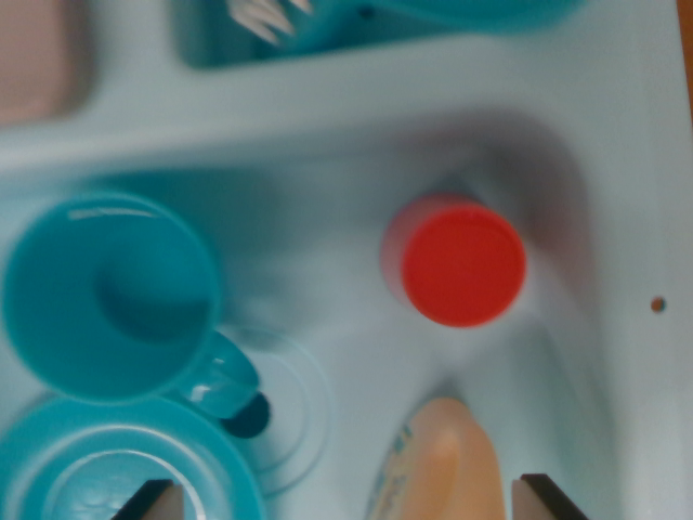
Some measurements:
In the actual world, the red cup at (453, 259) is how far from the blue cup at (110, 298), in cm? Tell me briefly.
Looks like 11.7 centimeters.
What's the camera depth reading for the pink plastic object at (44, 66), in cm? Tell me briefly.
The camera is 13.7 centimeters from the pink plastic object at (44, 66).
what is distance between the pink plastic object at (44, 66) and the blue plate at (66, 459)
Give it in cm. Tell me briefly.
Somewhere around 13.7 centimeters.
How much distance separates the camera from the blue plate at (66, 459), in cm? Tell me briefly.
It's about 22.0 centimeters away.
